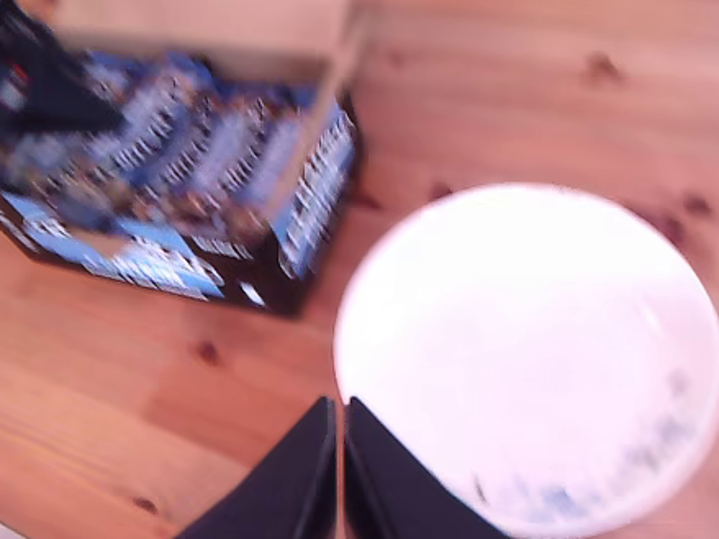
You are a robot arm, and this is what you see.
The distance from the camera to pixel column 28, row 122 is 15.1 inches.
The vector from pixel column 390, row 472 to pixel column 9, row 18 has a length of 15.1 inches.
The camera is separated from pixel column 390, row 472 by 3.9 inches.
